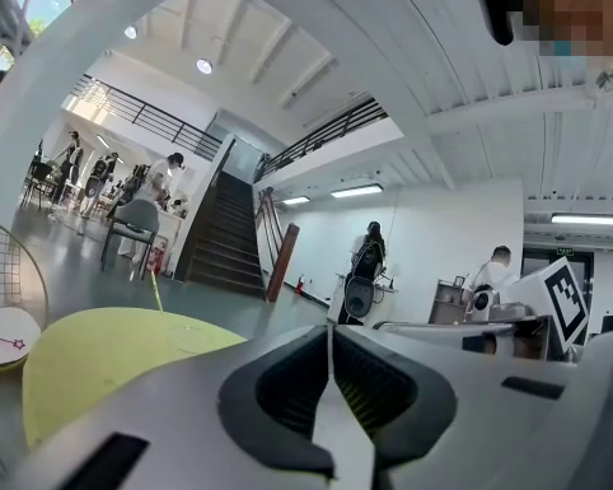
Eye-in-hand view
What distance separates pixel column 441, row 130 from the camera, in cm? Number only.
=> 146.5
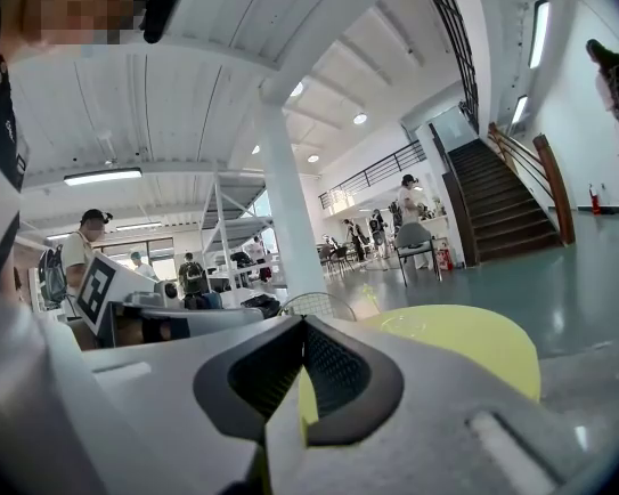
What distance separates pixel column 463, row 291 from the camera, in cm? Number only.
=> 134.8
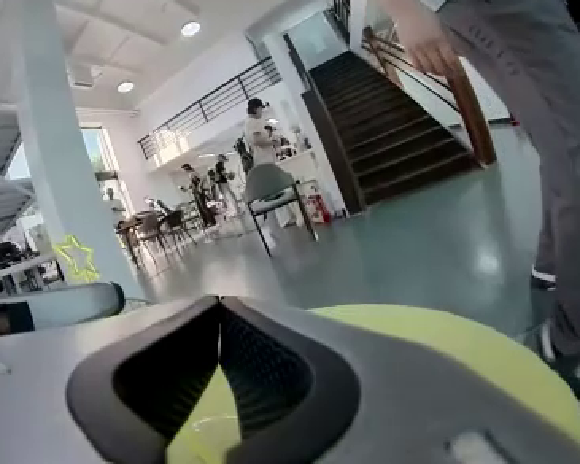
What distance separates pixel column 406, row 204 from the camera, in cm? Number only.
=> 213.6
